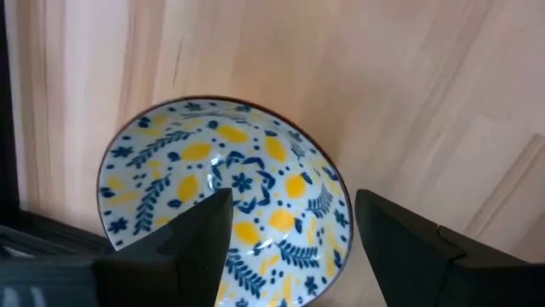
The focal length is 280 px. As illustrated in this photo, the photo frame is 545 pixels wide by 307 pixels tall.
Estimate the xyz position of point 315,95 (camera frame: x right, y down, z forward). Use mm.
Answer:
(23, -35, 158)

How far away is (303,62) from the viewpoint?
0.502 ft

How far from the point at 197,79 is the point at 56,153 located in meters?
0.126

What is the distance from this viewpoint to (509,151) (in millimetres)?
154

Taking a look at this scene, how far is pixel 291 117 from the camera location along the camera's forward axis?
0.165 m

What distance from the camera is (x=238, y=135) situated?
153 millimetres

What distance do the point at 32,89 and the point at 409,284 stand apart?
0.241m

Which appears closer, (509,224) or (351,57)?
(351,57)

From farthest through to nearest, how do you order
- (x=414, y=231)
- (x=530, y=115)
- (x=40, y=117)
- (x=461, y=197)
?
(x=40, y=117) → (x=461, y=197) → (x=530, y=115) → (x=414, y=231)

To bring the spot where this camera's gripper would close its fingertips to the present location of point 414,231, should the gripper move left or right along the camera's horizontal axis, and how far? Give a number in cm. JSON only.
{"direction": "right", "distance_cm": 2.7}

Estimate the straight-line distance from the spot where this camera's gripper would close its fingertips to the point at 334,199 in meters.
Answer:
0.024

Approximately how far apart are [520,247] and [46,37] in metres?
0.326

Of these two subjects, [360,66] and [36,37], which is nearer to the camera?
[360,66]

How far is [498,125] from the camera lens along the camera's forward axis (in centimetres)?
15.0

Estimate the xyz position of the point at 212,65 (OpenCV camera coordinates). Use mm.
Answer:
(-36, -53, 162)

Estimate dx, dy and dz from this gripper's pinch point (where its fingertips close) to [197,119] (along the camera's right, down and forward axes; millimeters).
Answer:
(-49, -37, 29)

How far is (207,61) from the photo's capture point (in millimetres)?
161

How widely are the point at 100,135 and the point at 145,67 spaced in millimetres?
62

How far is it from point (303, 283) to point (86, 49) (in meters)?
0.189

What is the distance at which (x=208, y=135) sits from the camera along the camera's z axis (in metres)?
0.152

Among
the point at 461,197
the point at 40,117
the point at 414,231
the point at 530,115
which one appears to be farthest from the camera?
the point at 40,117

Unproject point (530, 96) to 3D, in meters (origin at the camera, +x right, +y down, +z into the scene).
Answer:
(0.134, -0.031, 0.143)

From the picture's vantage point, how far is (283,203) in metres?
0.166

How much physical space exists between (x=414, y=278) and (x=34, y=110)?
24.4 centimetres

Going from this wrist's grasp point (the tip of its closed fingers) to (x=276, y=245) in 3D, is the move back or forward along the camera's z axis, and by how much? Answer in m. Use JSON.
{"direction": "forward", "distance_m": 0.057}

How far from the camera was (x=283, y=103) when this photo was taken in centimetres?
16.3
